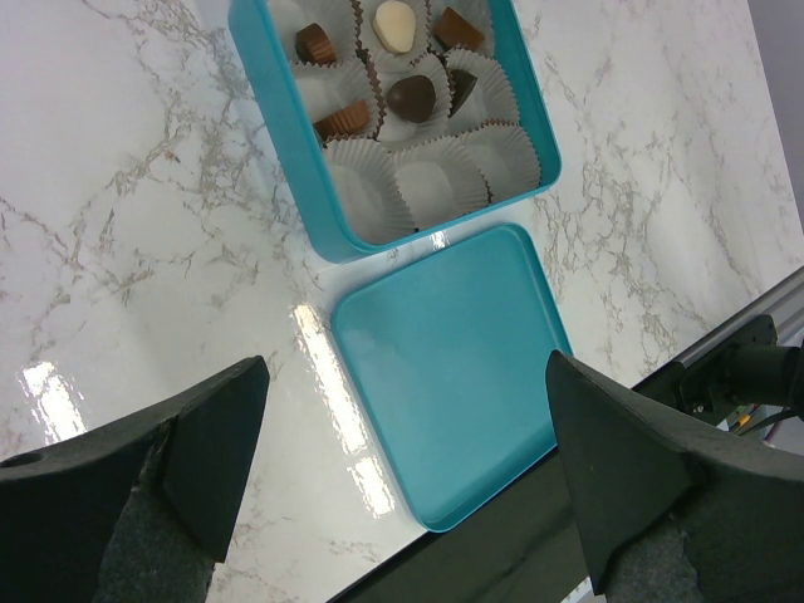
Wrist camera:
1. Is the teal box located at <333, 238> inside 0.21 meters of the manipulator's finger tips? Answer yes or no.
yes
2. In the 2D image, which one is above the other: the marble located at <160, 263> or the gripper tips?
the marble located at <160, 263>
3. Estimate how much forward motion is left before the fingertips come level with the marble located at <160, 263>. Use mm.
approximately 118 millimeters
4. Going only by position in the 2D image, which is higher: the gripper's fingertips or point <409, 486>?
the gripper's fingertips
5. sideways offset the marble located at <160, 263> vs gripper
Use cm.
14.2 centimeters to the left
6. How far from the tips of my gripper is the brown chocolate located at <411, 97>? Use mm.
approximately 256 millimeters
